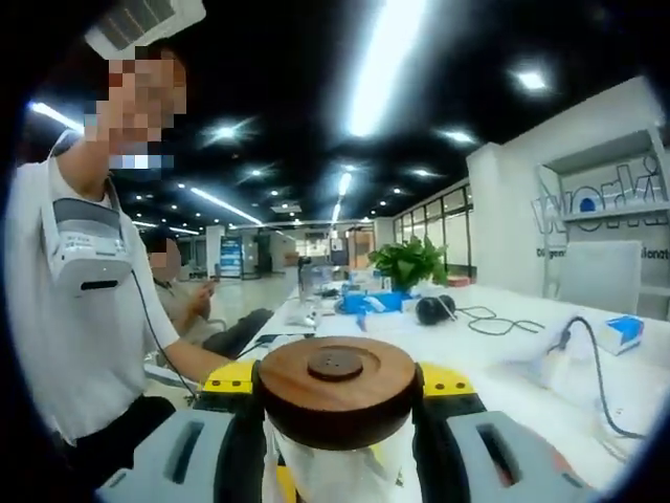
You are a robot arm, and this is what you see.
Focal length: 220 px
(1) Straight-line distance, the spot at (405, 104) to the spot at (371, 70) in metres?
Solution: ~0.69 metres
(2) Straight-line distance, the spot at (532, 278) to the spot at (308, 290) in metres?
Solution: ~2.75 metres
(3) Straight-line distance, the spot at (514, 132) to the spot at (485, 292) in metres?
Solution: ~2.71 metres
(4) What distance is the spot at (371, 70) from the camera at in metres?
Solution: ~1.58 metres
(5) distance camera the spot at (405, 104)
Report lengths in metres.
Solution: ~2.09 metres
